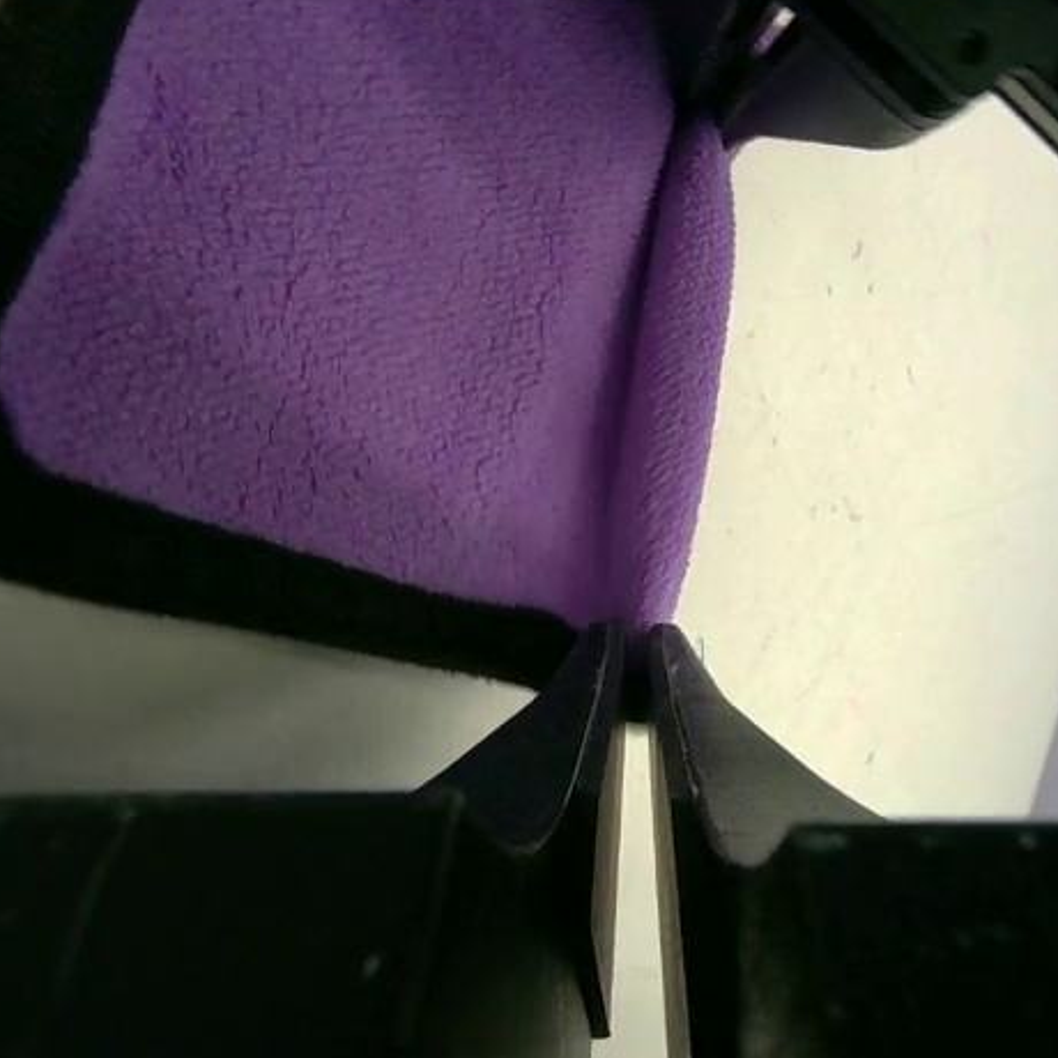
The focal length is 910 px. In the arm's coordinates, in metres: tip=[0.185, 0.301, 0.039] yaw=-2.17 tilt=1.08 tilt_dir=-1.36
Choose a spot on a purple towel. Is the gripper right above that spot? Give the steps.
Purple towel: pixel (373, 302)
Spot straight below the gripper: (635, 645)
Offset right in the picture: about -0.034 m
Offset up in the picture: about 0.055 m
Picture right, in the arm's axes = (cos(yaw), sin(yaw)) = (cos(-2.17), sin(-2.17)) = (-0.564, -0.826)
Picture up, in the arm's axes = (-sin(yaw), cos(yaw)) = (0.826, -0.564)
Move = offset right * picture right + offset up * picture up = -0.034 * (-0.564, -0.826) + 0.055 * (0.826, -0.564) = (0.065, -0.003) m
New position = tip + move = (0.185, 0.301) + (0.065, -0.003) = (0.250, 0.298) m
Distance to move = sqrt(0.065^2 + (-0.003)^2) = 0.065 m
Lined up (within 0.02 m)? 0.065 >= 0.02, so no
